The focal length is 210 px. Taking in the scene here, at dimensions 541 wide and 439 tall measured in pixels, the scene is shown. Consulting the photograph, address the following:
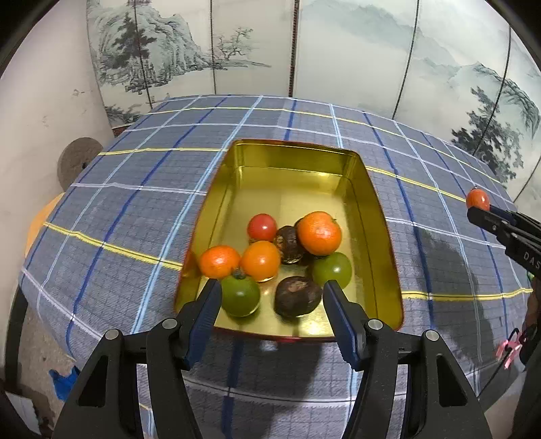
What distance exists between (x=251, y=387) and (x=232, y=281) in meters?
0.093

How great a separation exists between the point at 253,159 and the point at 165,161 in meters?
0.165

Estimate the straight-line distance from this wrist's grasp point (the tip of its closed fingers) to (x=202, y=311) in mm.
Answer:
56

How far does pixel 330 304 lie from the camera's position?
0.330 ft

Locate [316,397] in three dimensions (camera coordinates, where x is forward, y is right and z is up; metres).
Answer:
(0.128, 0.038, -0.142)

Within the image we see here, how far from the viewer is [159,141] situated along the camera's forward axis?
36.6 centimetres

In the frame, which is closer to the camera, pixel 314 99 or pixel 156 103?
pixel 314 99

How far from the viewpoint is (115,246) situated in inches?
8.30

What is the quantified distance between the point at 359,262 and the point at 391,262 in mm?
49

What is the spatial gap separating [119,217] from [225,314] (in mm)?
210

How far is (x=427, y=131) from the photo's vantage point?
2.329ft

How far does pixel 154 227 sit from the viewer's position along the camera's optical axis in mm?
231

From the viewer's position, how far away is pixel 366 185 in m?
0.233

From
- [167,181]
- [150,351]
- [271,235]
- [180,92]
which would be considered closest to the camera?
[150,351]

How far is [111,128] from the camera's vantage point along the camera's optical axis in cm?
120.1

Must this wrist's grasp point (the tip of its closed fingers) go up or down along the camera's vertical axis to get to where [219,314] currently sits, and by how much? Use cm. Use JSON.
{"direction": "down", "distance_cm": 4.4}

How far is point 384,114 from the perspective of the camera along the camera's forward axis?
0.761 m

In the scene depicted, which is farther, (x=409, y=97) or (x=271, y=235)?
(x=409, y=97)

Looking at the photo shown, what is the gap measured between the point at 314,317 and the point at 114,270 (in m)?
0.227

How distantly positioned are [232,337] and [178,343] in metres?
0.110

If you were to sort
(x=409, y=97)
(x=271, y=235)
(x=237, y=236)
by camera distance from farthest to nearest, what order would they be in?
(x=409, y=97) → (x=237, y=236) → (x=271, y=235)

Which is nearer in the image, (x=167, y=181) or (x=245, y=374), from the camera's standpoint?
(x=245, y=374)

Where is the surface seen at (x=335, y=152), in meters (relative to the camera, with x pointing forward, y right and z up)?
(0.264, 0.090, 0.106)

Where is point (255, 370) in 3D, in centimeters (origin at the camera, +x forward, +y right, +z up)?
(14.4, -1.3, -12.0)

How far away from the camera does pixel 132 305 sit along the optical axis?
0.558 ft

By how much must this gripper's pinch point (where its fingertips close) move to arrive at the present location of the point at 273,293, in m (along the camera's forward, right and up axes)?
(0.057, 0.003, -0.027)

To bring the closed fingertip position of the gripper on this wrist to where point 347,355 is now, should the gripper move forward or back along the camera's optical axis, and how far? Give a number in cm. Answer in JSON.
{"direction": "back", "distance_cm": 6.2}
